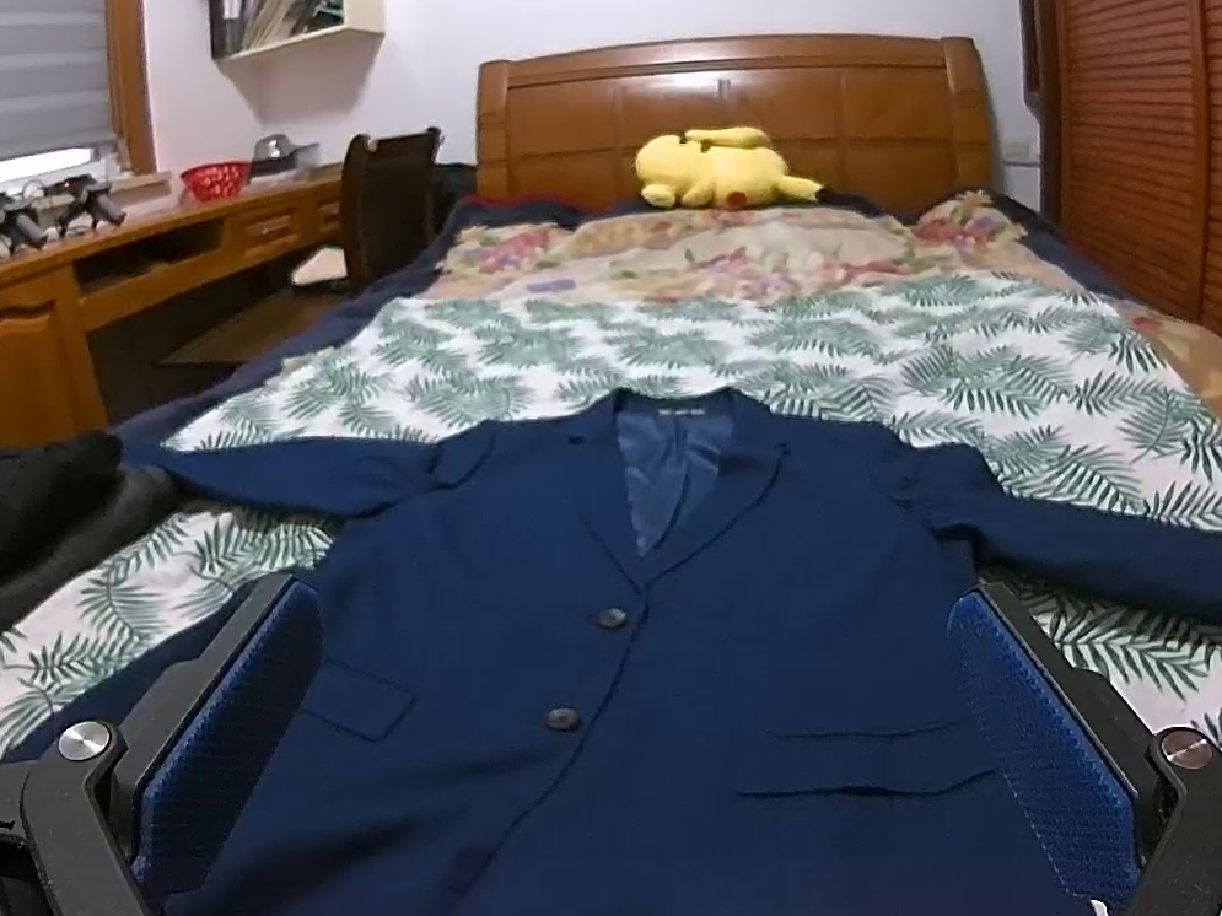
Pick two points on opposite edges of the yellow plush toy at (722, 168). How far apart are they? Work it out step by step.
Physical span ~ 38.1 cm
Opposite edges: (635, 168), (786, 168)
Apparent span = 786 - 635 = 151 px
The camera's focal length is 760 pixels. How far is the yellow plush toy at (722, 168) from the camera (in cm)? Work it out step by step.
Distance = focal length * physical span / apparent span = 760 * 38.1 / 151 = 191.8 cm
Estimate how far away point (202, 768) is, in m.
0.07
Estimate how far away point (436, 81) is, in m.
2.18
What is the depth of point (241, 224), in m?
1.71
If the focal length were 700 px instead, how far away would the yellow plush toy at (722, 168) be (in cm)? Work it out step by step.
Distance = focal length * physical span / apparent span = 700 * 38.1 / 151 = 176.6 cm
